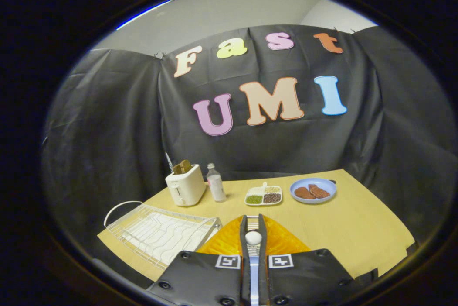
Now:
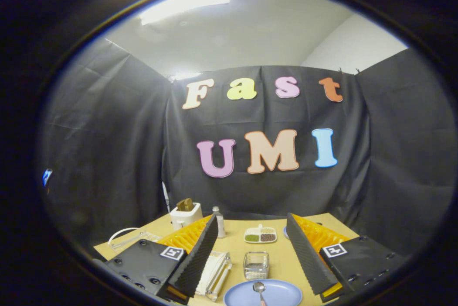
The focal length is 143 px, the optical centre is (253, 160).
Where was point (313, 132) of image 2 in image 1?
[316, 79]
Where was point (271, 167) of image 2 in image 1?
[273, 116]
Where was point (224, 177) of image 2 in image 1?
[225, 134]
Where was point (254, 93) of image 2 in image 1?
[245, 49]
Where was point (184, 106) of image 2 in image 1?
[175, 74]
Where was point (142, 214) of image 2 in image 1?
[147, 188]
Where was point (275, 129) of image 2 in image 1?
[272, 78]
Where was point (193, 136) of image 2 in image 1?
[188, 99]
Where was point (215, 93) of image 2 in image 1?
[204, 56]
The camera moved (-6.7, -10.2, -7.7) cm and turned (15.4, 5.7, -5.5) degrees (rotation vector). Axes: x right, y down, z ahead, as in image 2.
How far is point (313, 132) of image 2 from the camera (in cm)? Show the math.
Match in image 1: (316, 79)
Lens distortion: too large to triangulate
Depth ≈ 89.0 cm
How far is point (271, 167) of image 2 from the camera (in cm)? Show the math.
Match in image 1: (273, 116)
Lens distortion: too large to triangulate
Depth ≈ 92.3 cm
